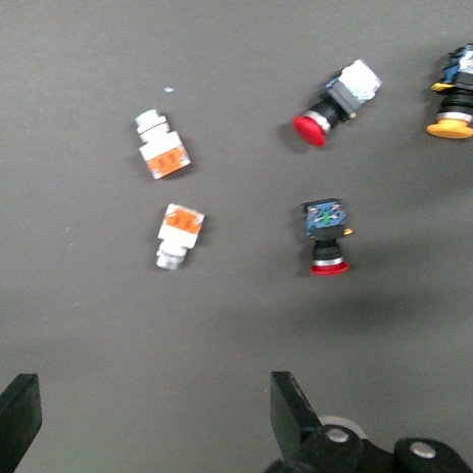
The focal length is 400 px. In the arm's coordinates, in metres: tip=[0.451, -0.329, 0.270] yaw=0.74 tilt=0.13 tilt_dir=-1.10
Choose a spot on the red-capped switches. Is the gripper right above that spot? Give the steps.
Red-capped switches: at (326, 236)
Where the gripper would land: (180, 259)
Error right in the image: about 0.147 m
Error up in the image: about 0.023 m
Image right, in the arm's axes = (cos(yaw), sin(yaw)) = (cos(0.74), sin(0.74)) = (0.738, 0.674)
Image up, in the arm's axes = (-sin(yaw), cos(yaw)) = (-0.674, 0.738)
Move = error right * image right + error up * image up = 0.147 * (0.738, 0.674) + 0.023 * (-0.674, 0.738) = (0.093, 0.116) m
Target = tip + move = (0.451, -0.329) + (0.093, 0.116) = (0.544, -0.213) m
Distance to move = sqrt(0.093^2 + 0.116^2) = 0.149 m
Lined up (within 0.02 m)? 0.149 >= 0.02, so no
